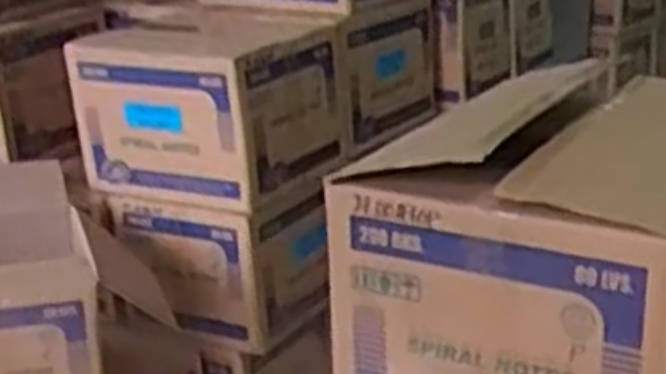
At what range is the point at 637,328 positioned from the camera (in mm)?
957

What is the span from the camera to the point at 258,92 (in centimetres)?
242.2

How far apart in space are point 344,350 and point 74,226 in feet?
5.490

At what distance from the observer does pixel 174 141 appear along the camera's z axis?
2643 millimetres

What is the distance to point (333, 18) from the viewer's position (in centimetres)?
279.4

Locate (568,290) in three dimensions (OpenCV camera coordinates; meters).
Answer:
(0.206, 0.090, 0.994)

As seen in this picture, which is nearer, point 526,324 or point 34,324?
point 526,324

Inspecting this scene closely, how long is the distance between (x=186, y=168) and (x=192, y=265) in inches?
8.81

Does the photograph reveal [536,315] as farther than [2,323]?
No

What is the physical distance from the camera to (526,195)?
3.279ft

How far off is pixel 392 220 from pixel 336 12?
1770mm

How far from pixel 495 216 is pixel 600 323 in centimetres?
13.1

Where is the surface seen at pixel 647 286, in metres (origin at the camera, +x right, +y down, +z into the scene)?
(0.260, 0.081, 0.934)

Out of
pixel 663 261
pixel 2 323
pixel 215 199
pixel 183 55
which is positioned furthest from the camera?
pixel 183 55

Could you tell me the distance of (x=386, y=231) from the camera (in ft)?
3.548

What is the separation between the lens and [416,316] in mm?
1098

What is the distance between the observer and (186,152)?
8.721 ft

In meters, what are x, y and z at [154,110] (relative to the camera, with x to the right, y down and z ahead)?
(-0.403, -0.171, 2.721)

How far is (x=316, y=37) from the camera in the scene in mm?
2708

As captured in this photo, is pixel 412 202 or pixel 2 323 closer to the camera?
pixel 412 202

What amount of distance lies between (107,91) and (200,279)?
49.6cm

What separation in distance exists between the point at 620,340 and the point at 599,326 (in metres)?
0.022

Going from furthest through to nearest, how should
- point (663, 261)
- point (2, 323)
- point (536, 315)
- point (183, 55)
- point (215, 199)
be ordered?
point (183, 55) > point (215, 199) > point (2, 323) > point (536, 315) > point (663, 261)
